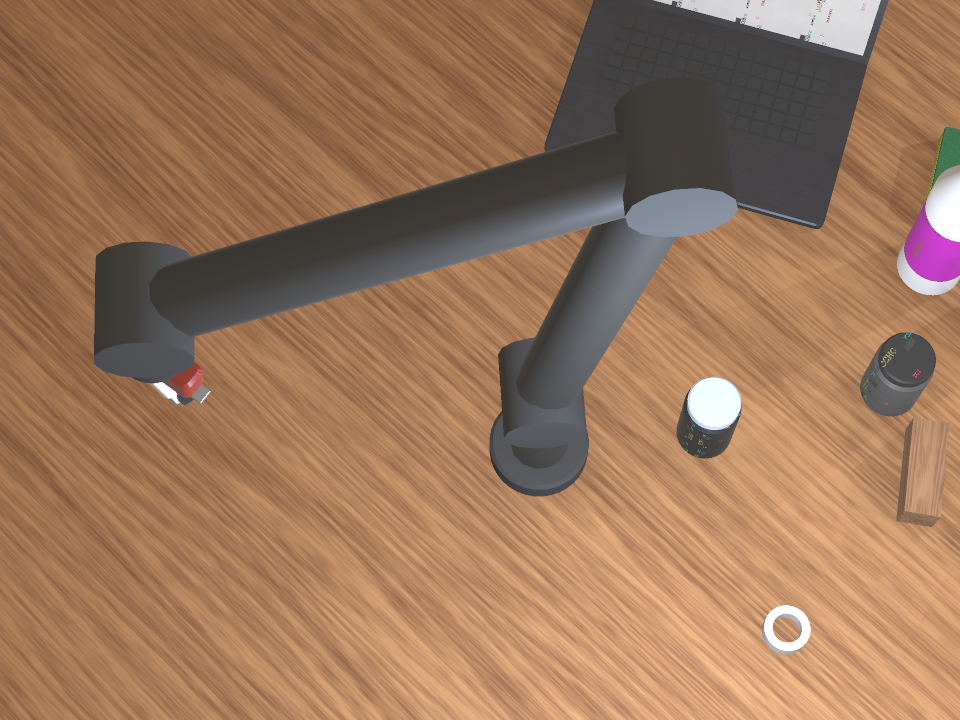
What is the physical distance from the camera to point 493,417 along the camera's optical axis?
2009 mm

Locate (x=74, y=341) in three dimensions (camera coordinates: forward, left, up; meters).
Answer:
(2.048, 0.473, 0.022)

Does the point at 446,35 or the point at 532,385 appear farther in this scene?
the point at 446,35

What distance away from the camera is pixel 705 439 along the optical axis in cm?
192.0

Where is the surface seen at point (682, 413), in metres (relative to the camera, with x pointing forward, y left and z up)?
(1.925, -0.222, -0.059)

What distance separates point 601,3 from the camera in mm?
2186

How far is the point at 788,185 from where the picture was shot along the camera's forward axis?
6.871 feet

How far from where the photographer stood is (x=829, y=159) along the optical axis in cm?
210.6

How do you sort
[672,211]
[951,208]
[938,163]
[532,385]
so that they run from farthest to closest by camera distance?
[938,163]
[951,208]
[532,385]
[672,211]

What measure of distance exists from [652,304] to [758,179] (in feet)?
0.669

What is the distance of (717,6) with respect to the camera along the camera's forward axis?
7.083ft

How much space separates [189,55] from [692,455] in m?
0.798

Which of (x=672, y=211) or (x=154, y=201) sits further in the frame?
(x=154, y=201)

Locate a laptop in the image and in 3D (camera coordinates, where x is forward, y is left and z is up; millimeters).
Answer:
(760, 73), at (2147, -343, 350)

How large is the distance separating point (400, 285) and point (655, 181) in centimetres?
81.5

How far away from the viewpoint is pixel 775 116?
212.6 centimetres

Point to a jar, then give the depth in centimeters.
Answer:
(709,417), 188.6 centimeters

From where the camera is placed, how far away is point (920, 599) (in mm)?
1928

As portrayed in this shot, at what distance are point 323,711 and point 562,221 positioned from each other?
30.24 inches
